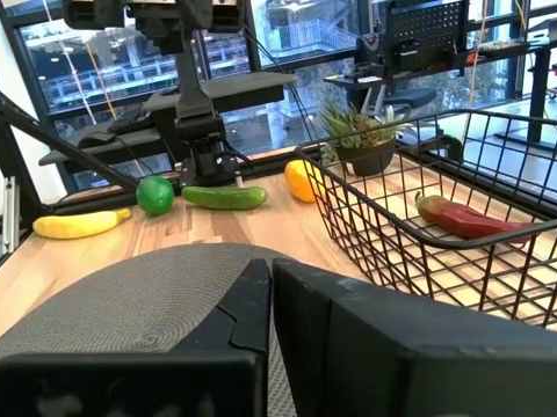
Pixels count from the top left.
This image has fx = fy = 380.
Depth-wise, along the approach, the basket at pixel (471, 264) lies in front of the fingers by 23.6 cm.
Laterally, the basket at pixel (471, 264) lies away from the gripper tips by 22.7 cm right.
